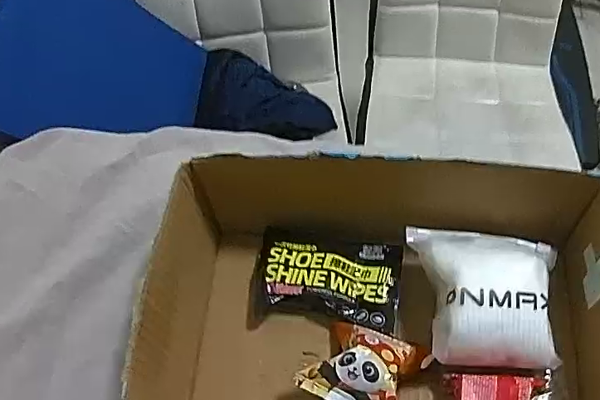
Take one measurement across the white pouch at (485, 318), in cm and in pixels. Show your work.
Physical span ~ 10.5 cm
Edges: (481, 234), (488, 368)
Span in pixels = sqrt((488 - 481)**2 + (368 - 234)**2) = 134 px
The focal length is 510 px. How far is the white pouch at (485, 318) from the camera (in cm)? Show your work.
Distance from the camera = focal length * physical span / span in pixels = 510 * 10.5 / 134 = 40.0 cm
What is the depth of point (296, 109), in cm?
89.2
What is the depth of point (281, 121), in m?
0.873
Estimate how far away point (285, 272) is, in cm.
40.8
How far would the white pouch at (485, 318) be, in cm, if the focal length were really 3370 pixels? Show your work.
Distance from the camera = focal length * physical span / span in pixels = 3370 * 10.5 / 134 = 264.1 cm
